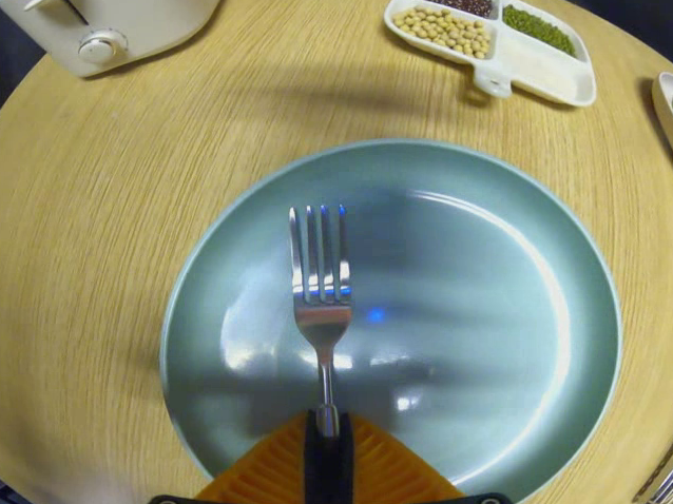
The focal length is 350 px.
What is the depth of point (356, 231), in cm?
16.3
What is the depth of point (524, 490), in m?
0.126
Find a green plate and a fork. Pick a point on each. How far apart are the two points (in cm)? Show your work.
Green plate: at (478, 350), depth ≈ 15.9 cm
Fork: at (319, 278), depth ≈ 14.1 cm
Difference in the image plane ≈ 8.9 cm
Depth difference = 15.9 - 14.1 = 1.8 cm
Straight-line distance = √(difference in the image plane² + depth difference²) = √(8.9² + 1.8²) = 9.1 cm
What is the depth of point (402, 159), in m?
0.145
